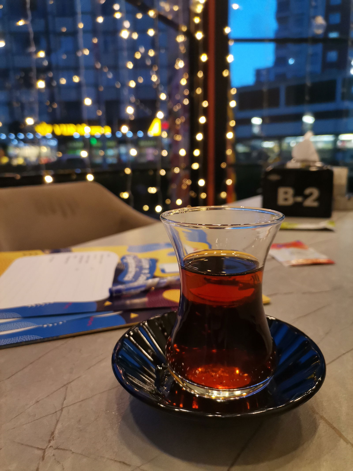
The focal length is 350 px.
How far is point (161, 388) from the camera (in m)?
0.184
